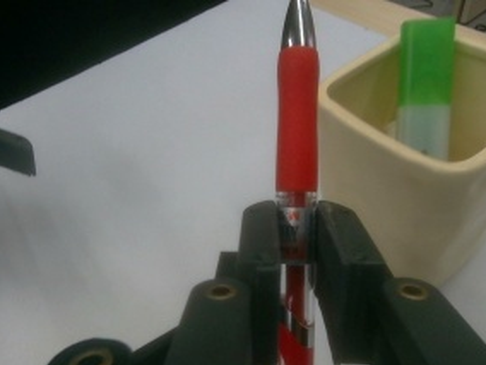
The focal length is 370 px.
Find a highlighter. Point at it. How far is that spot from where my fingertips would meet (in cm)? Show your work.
Where the fingertips would meet: pixel (292, 227), depth ≈ 11.2 cm
Highlighter: pixel (425, 35), depth ≈ 17.1 cm
Forward = object depth - fingertip depth = 17.1 - 11.2 = 5.9 cm
Right of the fingertips ≈ 6.6 cm
Down from the fingertips ≈ -8.5 cm
Distance = √(forward² + right² + down²) = √(5.9² + 6.6² + (-8.5)²) = 12.3 cm
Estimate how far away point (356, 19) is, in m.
0.461
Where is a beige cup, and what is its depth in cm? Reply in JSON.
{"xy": [428, 203], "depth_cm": 14.6}
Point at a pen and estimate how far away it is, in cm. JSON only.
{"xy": [296, 184], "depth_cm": 8.9}
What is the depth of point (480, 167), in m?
0.131
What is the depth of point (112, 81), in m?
0.417
